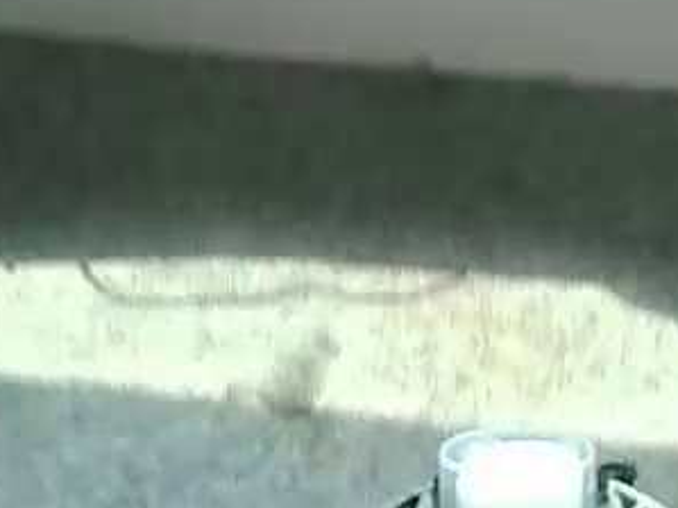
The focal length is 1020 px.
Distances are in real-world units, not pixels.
Distance of the spot at pixel (676, 205) relative to the spot at pixel (441, 178)? Roughly is fine.
Answer:
Roughly 0.10 m.
What's farther from the viewpoint: the spot at pixel (527, 320) or the spot at pixel (404, 3)?
Answer:
The spot at pixel (404, 3).
Give me the depth of the spot at pixel (676, 205). Roughly is fine.
Answer:
Roughly 0.42 m.
